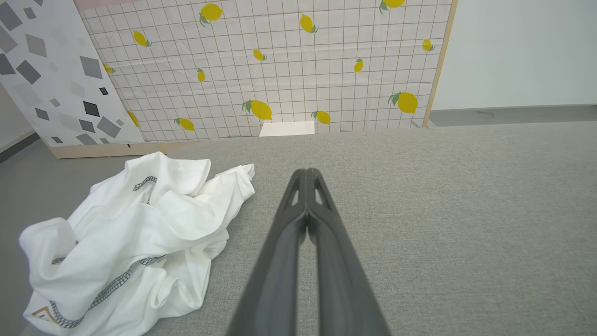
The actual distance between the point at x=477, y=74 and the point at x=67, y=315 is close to 1.398 meters.
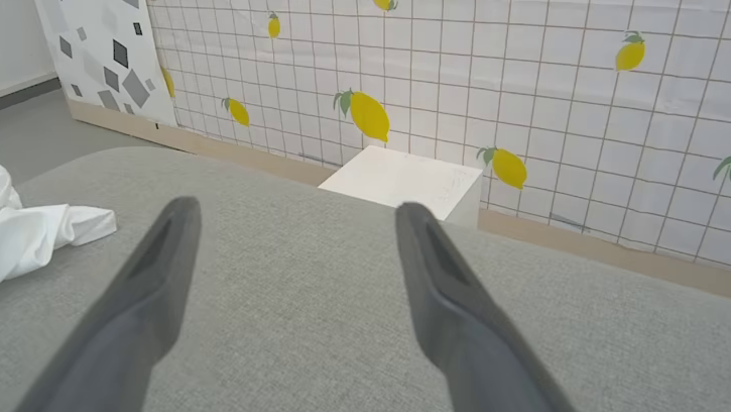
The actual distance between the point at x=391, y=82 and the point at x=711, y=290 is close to 0.567 meters.
